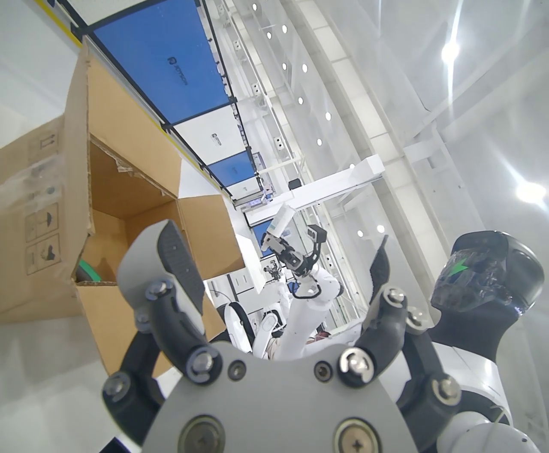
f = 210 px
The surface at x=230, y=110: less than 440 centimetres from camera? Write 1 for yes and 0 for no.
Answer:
1
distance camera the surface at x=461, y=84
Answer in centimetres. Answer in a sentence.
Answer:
The estimated depth of the surface at x=461, y=84 from the camera is 305.1 centimetres.
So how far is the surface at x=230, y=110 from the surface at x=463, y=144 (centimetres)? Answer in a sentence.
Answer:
Going straight from the surface at x=230, y=110 to the surface at x=463, y=144 covers 410.8 centimetres.
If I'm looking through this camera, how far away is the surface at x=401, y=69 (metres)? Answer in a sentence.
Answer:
From the lens, the surface at x=401, y=69 is about 3.839 metres away.
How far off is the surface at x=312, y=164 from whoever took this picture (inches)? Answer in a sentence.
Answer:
The distance between the lens and the surface at x=312, y=164 is 273.3 inches.
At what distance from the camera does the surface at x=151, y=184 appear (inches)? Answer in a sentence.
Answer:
Seen from the camera, the surface at x=151, y=184 lies at a depth of 16.8 inches.
